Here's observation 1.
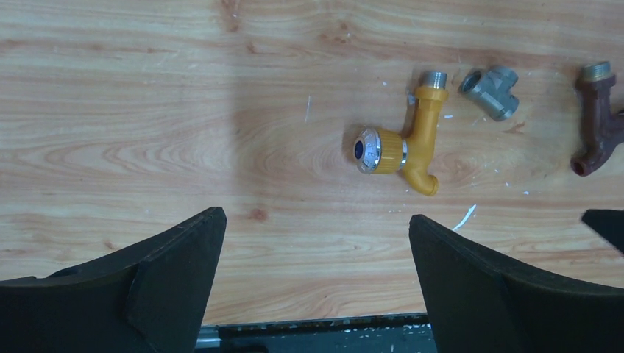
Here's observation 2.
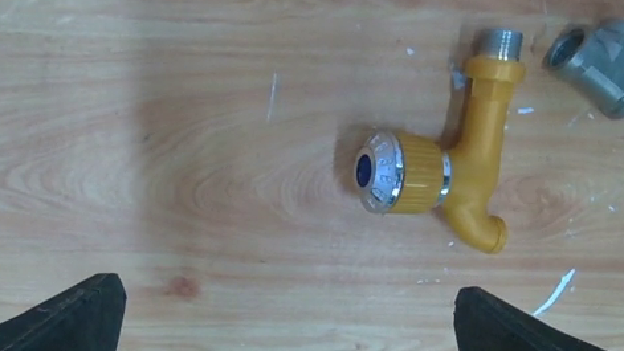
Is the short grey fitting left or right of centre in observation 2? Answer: right
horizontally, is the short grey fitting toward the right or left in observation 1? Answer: right
